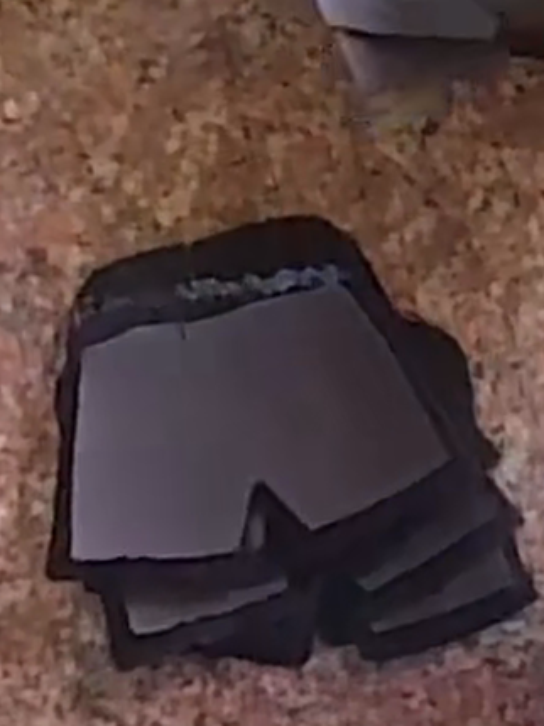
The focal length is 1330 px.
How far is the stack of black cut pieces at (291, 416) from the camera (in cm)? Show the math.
Endpoints: (47, 575), (531, 578)
Real size ≈ 12.2 cm
Size in the image = √((531 − 47)² + (578 − 575)²) = 484 px
Distance from the camera = focal length × real size ÷ size in the image = 1330 × 12.2 ÷ 484 = 33.5 cm
